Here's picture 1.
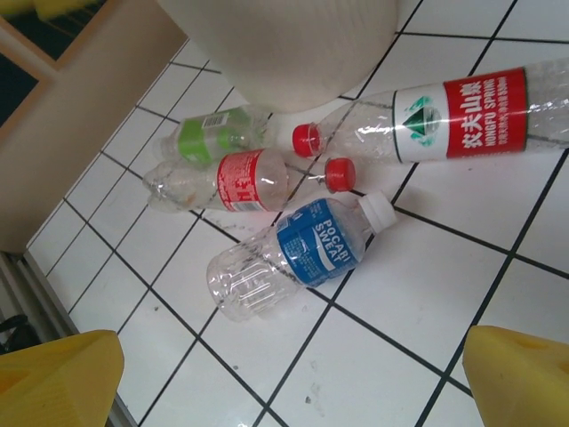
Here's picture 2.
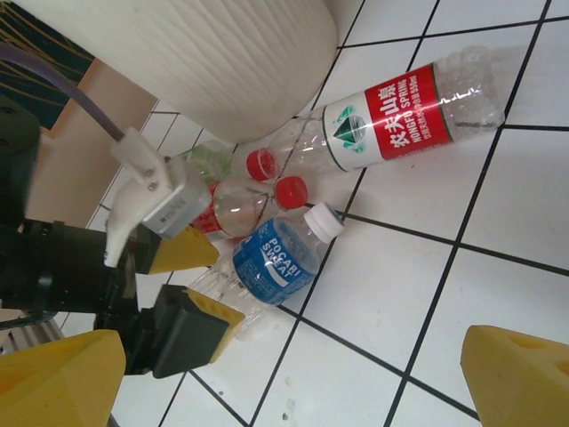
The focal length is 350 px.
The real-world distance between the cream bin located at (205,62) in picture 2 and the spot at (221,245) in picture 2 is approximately 19.0 cm.
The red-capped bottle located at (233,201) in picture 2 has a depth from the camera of 35.2 cm.
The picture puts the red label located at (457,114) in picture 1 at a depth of 25.6 cm.
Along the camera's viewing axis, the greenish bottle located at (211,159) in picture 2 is 40.6 cm out.
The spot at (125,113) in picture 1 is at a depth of 62.2 cm.
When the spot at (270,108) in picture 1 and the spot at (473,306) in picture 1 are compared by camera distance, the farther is the spot at (270,108) in picture 1.
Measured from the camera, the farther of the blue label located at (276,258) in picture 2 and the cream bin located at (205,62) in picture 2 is the cream bin.
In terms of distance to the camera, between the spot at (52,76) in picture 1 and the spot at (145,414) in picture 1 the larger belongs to the spot at (52,76) in picture 1.
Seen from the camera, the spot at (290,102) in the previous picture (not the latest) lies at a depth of 40.5 cm.
